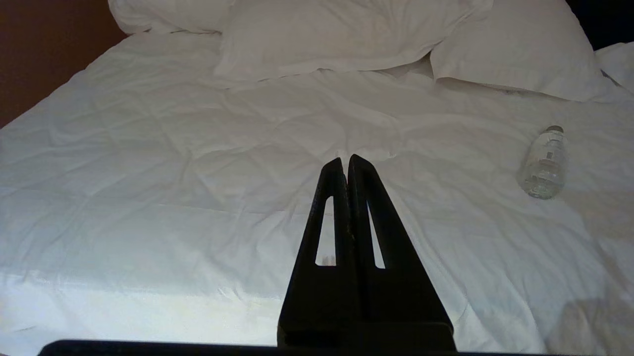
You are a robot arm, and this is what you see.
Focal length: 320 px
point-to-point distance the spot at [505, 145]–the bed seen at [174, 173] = 69 cm
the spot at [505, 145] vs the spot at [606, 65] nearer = the spot at [505, 145]
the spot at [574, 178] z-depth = 61 cm
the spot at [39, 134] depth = 74 cm
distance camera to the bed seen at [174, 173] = 64 cm
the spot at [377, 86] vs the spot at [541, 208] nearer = the spot at [541, 208]
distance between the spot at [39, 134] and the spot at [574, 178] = 115 cm
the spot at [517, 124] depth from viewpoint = 74 cm
